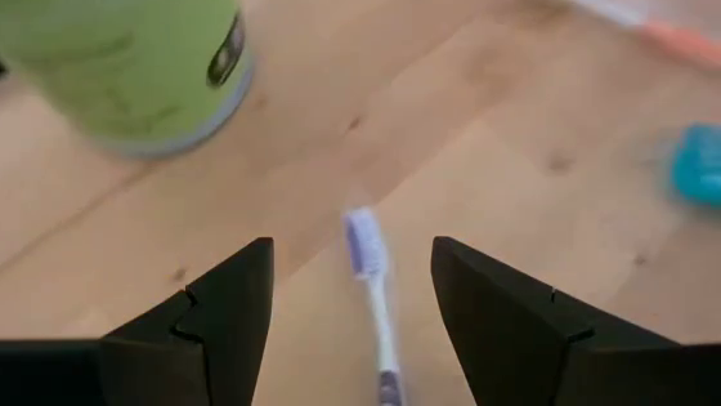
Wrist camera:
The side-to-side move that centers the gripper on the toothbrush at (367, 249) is 0.013 m to the right.
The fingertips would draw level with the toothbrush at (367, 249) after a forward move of 0.058 m.
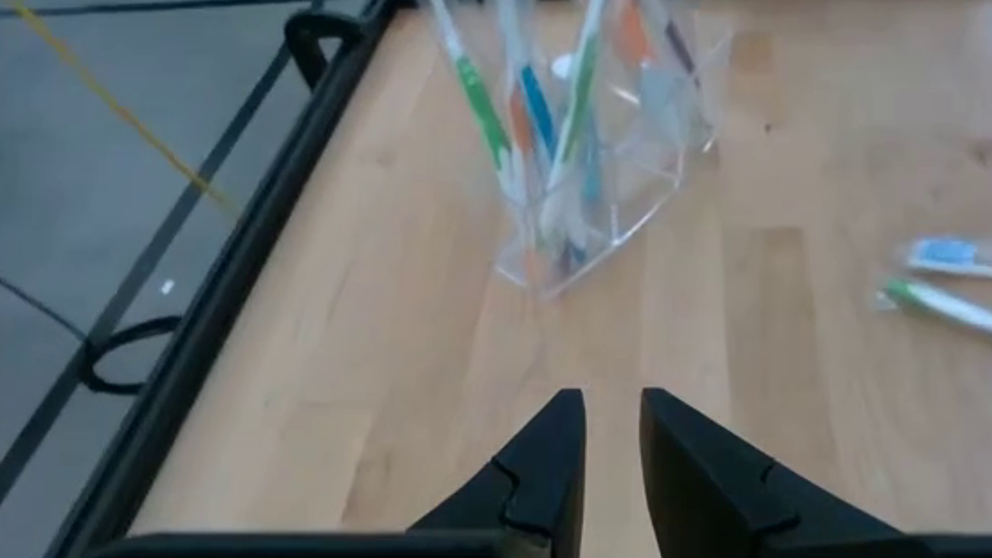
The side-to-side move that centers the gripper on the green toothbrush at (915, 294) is 0.181 m to the right.
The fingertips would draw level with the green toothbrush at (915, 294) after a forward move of 0.195 m.
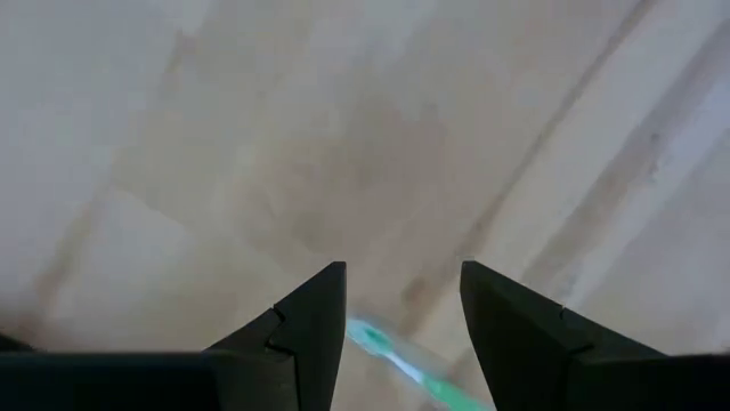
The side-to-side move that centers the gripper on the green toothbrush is 0.010 m to the left.
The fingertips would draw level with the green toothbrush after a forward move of 0.097 m.
